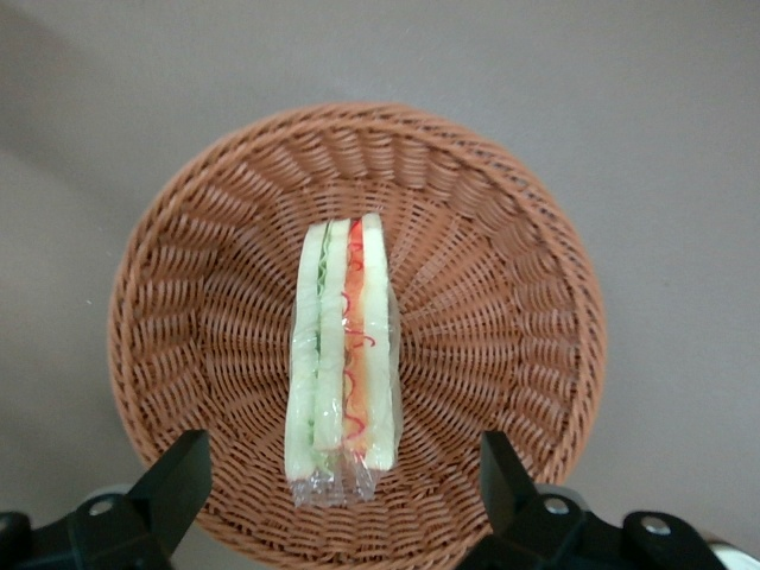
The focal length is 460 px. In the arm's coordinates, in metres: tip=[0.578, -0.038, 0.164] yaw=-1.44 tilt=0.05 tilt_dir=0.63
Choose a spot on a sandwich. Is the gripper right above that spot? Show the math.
Sandwich: at (342, 358)
Spot straight below the gripper: (358, 391)
Gap right in the picture ≈ -0.008 m
Gap up in the picture ≈ 0.013 m
Picture right, in the arm's axes = (cos(yaw), sin(yaw)) = (cos(-1.44), sin(-1.44)) = (0.130, -0.991)
Picture up, in the arm's axes = (-sin(yaw), cos(yaw)) = (0.991, 0.130)
Move = gap right × picture right + gap up × picture up = -0.008 × (0.130, -0.991) + 0.013 × (0.991, 0.130) = (0.012, 0.010) m
New position = tip + move = (0.578, -0.038) + (0.012, 0.010) = (0.590, -0.028) m
Distance to move = √(0.012² + 0.010²) = 0.016 m
Lined up (within 0.02 m)? 0.016 < 0.02, so yes
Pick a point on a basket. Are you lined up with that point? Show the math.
Basket: at (510, 236)
Spot straight below the gripper: (358, 391)
Gap right in the picture ≈ 0.089 m
Gap up in the picture ≈ 0.069 m
Picture right, in the arm's axes = (cos(yaw), sin(yaw)) = (cos(-1.44), sin(-1.44)) = (0.130, -0.991)
Picture up, in the arm's axes = (-sin(yaw), cos(yaw)) = (0.991, 0.130)
Move = gap right × picture right + gap up × picture up = 0.089 × (0.130, -0.991) + 0.069 × (0.991, 0.130) = (0.080, -0.079) m
New position = tip + move = (0.578, -0.038) + (0.080, -0.079) = (0.658, -0.117) m
Distance to move = √(0.080² + (-0.079)²) = 0.112 m
Lined up (within 0.02 m)? 0.112 ≥ 0.02, so no
